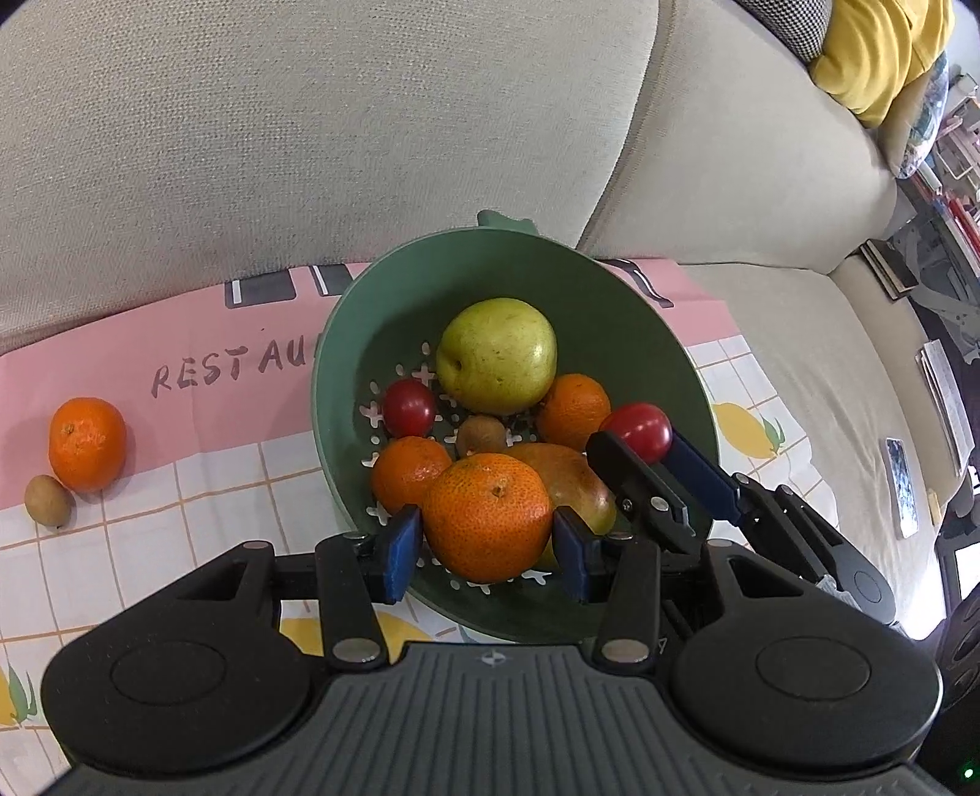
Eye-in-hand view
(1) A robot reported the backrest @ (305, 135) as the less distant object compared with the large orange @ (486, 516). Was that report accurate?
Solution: no
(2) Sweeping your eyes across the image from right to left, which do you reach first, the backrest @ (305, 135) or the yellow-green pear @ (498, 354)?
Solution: the yellow-green pear
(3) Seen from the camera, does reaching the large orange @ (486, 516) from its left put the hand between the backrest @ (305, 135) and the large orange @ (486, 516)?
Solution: yes
